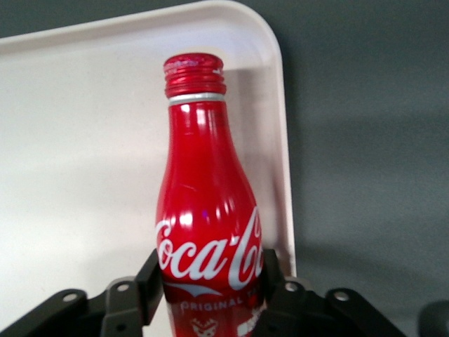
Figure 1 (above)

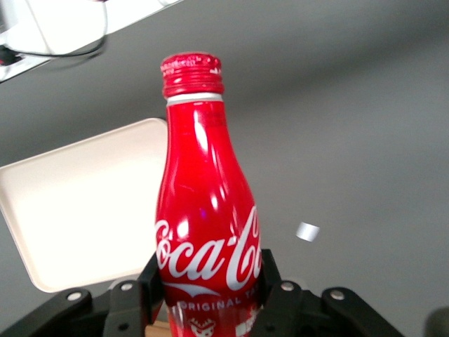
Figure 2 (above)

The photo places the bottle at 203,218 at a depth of 10.8 centimeters.
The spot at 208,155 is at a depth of 11.3 centimeters.
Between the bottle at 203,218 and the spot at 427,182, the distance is 46.5 centimeters.
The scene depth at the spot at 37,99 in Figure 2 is 48.7 centimeters.
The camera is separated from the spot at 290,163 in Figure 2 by 45.4 centimeters.
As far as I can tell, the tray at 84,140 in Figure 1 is 17.1 centimeters from the camera.
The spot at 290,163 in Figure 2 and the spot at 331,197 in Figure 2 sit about 9.1 centimeters from each other.
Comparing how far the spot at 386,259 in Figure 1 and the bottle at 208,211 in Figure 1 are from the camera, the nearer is the bottle at 208,211 in Figure 1.
